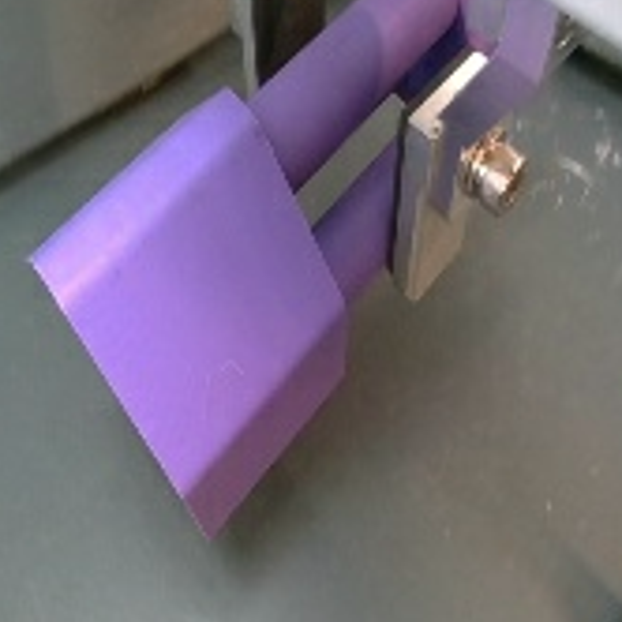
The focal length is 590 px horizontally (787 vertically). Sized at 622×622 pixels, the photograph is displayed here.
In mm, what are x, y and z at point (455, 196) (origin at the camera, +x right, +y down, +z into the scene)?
(29, -17, 116)

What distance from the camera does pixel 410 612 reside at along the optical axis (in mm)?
139

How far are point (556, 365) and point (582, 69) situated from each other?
0.118m

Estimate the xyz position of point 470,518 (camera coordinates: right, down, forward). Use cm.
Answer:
(4.1, 4.0, 14.9)

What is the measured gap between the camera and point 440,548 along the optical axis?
0.477 ft

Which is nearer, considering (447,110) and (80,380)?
(447,110)

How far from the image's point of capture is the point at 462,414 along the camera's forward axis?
0.536ft

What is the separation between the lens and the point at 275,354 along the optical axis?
0.107 meters

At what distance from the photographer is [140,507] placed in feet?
0.500

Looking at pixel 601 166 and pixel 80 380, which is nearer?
pixel 80 380

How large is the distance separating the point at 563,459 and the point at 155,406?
0.112m

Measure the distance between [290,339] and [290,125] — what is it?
0.099 ft

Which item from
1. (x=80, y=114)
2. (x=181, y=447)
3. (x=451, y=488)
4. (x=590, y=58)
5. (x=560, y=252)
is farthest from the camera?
(x=590, y=58)

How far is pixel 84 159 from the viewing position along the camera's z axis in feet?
0.712

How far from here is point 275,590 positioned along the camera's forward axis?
14.2 cm

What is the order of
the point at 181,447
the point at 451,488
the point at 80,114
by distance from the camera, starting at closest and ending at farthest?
the point at 181,447, the point at 451,488, the point at 80,114

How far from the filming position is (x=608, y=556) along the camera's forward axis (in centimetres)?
14.4

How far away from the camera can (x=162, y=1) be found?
228 mm

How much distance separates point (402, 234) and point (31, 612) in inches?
4.32

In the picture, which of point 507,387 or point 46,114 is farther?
point 46,114

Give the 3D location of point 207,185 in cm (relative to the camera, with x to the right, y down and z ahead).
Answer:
(-1.7, -1.6, 9.8)

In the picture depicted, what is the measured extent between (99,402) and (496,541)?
111 millimetres

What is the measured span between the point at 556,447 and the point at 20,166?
19.0 cm
